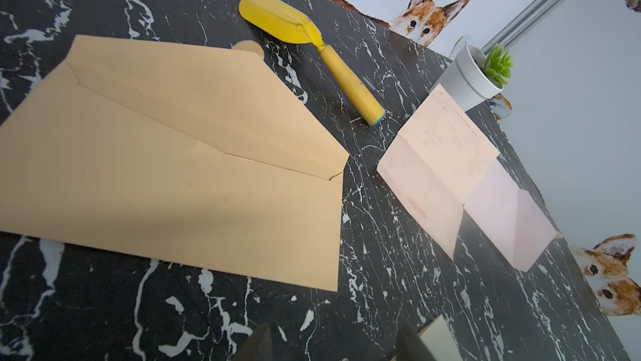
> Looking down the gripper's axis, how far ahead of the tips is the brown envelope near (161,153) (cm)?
10.7 centimeters
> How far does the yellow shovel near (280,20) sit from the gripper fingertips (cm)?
29.3 centimeters
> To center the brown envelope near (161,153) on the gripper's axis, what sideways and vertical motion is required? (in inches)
left: 4.7 inches and up: 1.2 inches
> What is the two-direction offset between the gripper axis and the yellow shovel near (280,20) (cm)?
left: 5.8 centimeters and up: 11.9 centimeters
